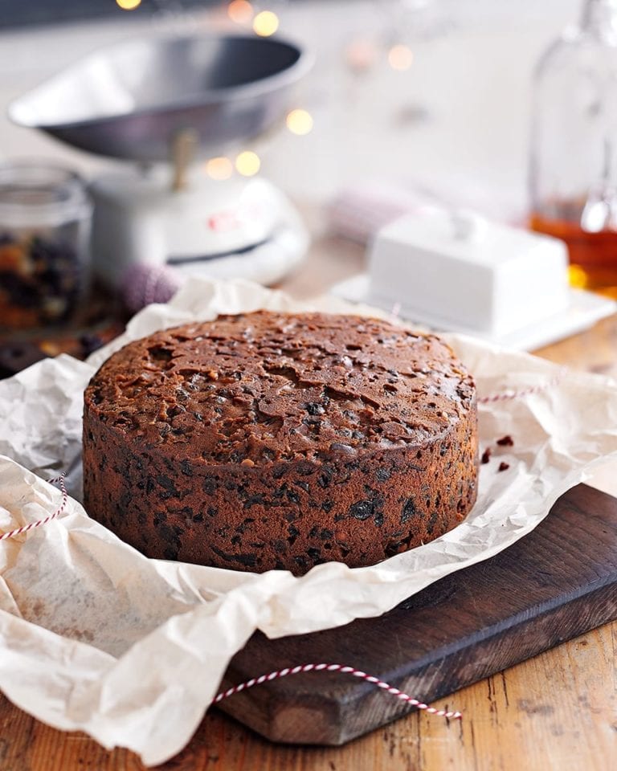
closest to cam between the white ceramic butter dish at (x=467, y=271) and the round fruit cake at (x=279, y=442)? Answer: It looks like the round fruit cake is nearer.
Which one is more distant from the lens: the butter dish lid at (x=467, y=237) or the surface at (x=349, y=395)? Answer: The butter dish lid at (x=467, y=237) is farther.
The surface at (x=556, y=488) is how far from the camera? A rough figure will do. Answer: I'd say 99 cm.
Is it the surface at (x=55, y=439) or the surface at (x=120, y=90) that's closer to the camera? Answer: That would be the surface at (x=55, y=439).
Tell me the distance between the round fruit cake at (x=279, y=442) and the white ceramic butter dish at (x=467, y=271). A rough figure will do. Answer: Somewhere around 37 cm.
